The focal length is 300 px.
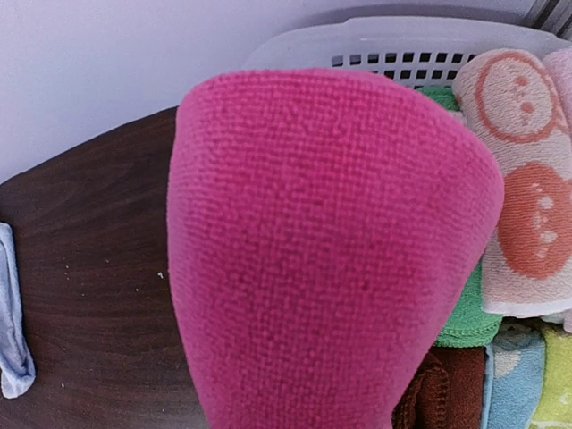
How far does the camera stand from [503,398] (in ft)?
0.443

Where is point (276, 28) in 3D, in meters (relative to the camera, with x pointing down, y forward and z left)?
(-0.138, 0.198, 0.010)

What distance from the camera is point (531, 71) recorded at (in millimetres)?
109

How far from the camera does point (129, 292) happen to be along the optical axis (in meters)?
0.256

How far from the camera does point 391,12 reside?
181mm

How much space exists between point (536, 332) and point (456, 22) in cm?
20.2

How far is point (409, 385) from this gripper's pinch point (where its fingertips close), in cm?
8.4

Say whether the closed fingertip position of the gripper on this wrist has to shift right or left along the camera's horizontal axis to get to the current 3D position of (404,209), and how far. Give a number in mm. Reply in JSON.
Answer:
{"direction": "right", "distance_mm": 19}

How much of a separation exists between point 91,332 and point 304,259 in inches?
12.60

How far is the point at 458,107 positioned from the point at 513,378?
173 millimetres

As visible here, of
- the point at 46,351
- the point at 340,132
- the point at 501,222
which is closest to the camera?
the point at 340,132

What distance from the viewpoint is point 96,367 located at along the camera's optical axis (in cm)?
25.1

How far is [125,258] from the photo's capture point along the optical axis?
0.262m

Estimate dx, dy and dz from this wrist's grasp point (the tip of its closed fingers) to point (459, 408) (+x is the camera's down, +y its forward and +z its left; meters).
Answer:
(0.059, 0.039, -0.096)

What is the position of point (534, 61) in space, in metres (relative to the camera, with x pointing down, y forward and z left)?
(-0.079, 0.109, -0.128)

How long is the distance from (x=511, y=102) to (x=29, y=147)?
0.458 m

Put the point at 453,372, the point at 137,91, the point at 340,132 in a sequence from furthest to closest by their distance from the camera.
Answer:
the point at 137,91 > the point at 453,372 > the point at 340,132

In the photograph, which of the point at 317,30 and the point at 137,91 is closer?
the point at 317,30

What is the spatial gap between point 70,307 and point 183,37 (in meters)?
0.302

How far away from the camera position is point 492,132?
0.124 metres

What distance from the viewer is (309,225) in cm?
5.2

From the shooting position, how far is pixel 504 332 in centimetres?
15.7

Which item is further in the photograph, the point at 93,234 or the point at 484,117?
the point at 93,234

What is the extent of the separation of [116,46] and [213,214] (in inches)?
8.24

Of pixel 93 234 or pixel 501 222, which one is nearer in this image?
pixel 501 222

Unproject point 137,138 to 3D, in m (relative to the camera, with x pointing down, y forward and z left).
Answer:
(-0.077, 0.282, 0.159)

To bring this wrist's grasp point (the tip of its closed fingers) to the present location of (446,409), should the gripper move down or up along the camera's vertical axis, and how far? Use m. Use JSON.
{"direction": "down", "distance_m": 0.057}
